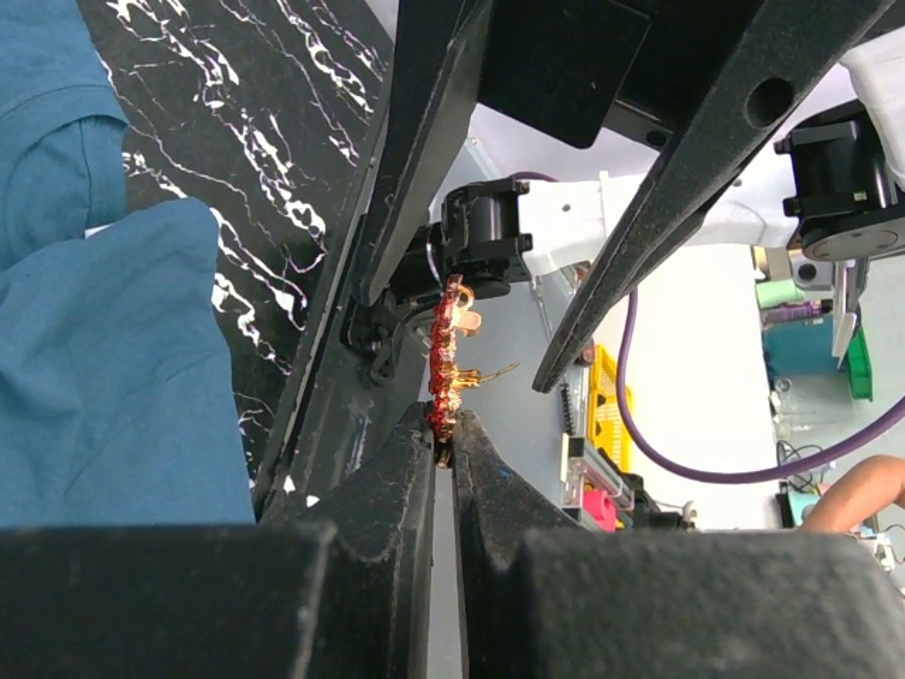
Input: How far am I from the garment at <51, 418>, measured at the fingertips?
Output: Distance is 22.2 cm.
